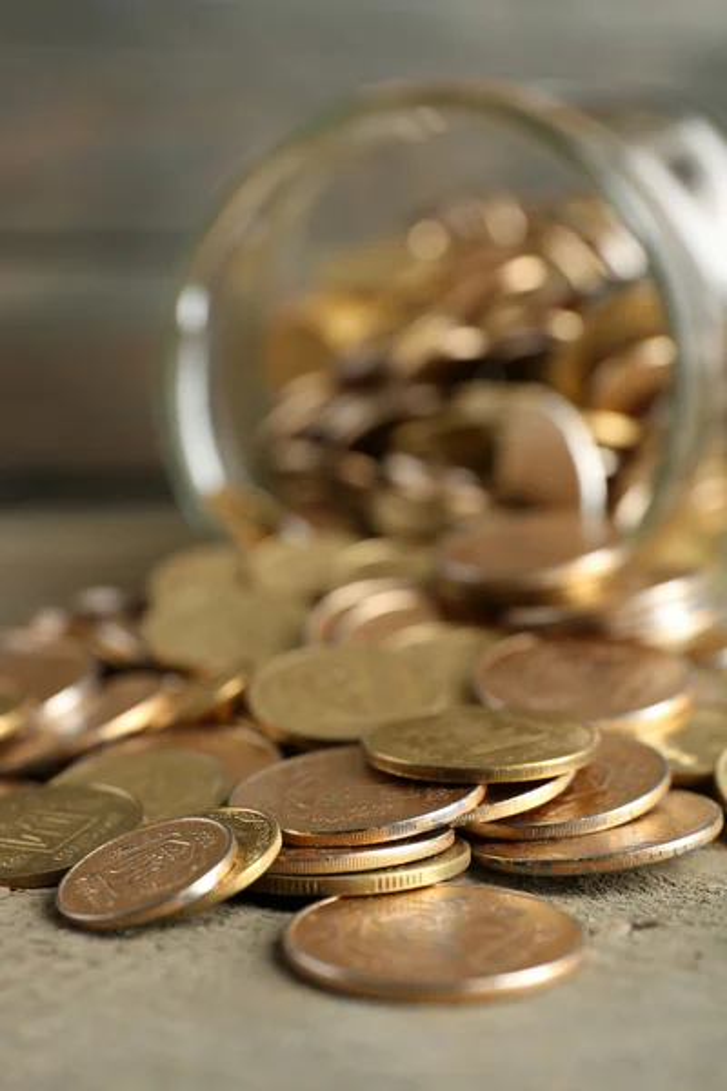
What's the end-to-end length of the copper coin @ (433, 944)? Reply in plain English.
It's 21 millimetres long.
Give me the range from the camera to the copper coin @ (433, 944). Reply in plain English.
It's roughly 146 millimetres from the lens.
